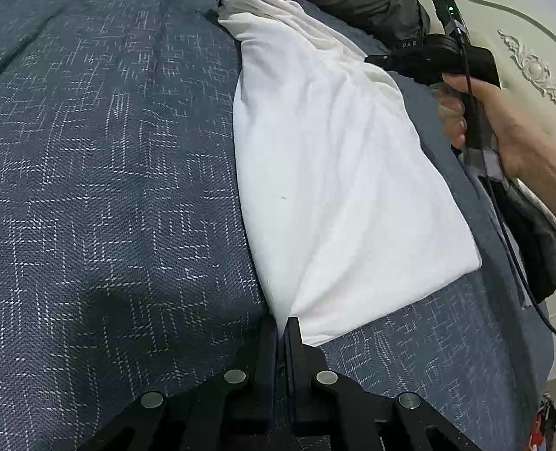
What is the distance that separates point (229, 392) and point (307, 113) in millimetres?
167

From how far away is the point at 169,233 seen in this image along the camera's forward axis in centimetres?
10.5

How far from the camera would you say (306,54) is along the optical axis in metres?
0.205

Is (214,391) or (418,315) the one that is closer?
(214,391)

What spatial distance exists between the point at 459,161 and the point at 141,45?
55.8 cm

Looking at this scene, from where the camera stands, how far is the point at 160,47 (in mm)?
156

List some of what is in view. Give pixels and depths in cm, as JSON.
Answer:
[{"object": "blue bedspread", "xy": [82, 173], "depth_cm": 9.1}, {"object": "white garment", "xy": [333, 164], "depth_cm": 16.7}]

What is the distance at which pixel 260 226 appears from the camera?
5.09 inches

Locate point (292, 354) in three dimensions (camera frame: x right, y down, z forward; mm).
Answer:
(5, 45, 87)

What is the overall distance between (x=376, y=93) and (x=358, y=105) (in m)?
0.059

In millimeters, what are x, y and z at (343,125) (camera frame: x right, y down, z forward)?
(48, -76, 190)

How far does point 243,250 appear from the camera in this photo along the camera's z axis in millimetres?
124

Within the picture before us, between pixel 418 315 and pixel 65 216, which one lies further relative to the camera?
pixel 418 315

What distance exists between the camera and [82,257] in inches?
3.18

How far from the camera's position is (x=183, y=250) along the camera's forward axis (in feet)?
0.349

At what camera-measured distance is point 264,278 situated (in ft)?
0.394

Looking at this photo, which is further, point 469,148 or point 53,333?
point 469,148

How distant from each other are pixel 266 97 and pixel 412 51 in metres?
0.191
